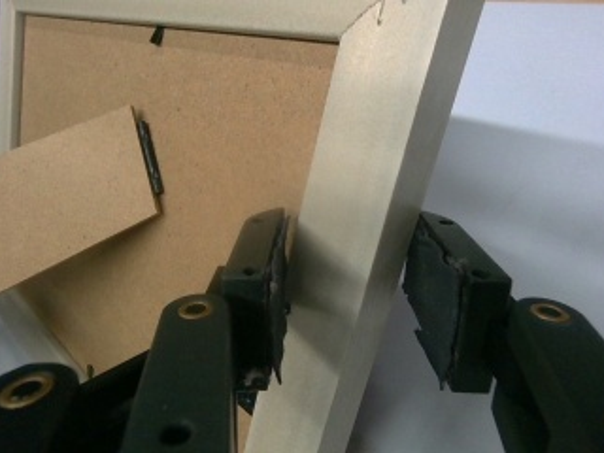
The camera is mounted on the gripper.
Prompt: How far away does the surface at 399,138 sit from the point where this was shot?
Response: 0.082 m

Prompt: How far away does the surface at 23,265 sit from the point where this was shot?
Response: 0.155 m

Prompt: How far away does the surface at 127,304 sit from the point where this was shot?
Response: 0.177 m

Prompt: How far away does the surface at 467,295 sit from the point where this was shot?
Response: 0.072 m

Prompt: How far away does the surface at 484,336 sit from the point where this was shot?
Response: 0.073 m

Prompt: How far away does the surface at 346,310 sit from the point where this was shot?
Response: 0.090 m

